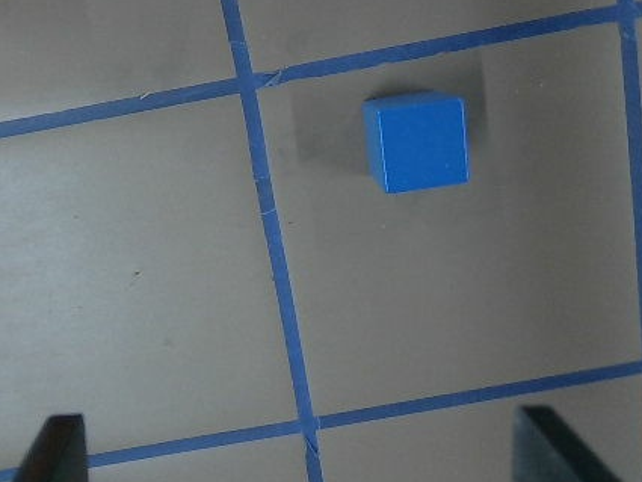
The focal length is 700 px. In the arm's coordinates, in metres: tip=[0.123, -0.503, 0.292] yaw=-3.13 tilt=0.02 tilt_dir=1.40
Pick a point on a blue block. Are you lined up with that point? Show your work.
Blue block: pixel (416, 130)
Spot straight below the gripper: (265, 201)
Error right in the image ~ 0.083 m
Error up in the image ~ 0.048 m
Image right, in the arm's axes = (cos(yaw), sin(yaw)) = (cos(-3.13), sin(-3.13)) = (-1.000, -0.012)
Image up, in the arm's axes = (-sin(yaw), cos(yaw)) = (0.012, -1.000)
Move = error right * image right + error up * image up = 0.083 * (-1.000, -0.012) + 0.048 * (0.012, -1.000) = (-0.082, -0.049) m
Target = tip + move = (0.123, -0.503) + (-0.082, -0.049) = (0.041, -0.552) m
Length of the move = sqrt((-0.082)**2 + (-0.049)**2) = 0.096 m
Lined up (within 0.02 m)? 0.096 >= 0.02, so no
